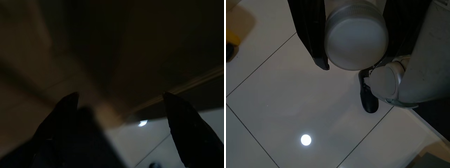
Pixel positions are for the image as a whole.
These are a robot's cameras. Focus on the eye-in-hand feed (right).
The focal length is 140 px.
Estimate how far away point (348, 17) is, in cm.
6.8
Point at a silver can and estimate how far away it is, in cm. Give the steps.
Position in the image: (355, 38)
Edge pixels: (324, 35), (388, 35)
Span in pixels = 388 - 324 = 64 px
Actual span ≈ 3.4 cm
Depth = focal length × actual span / span in pixels = 140 × 3.4 / 64 = 7.4 cm
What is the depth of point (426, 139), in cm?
53.5
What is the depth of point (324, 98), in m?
0.57
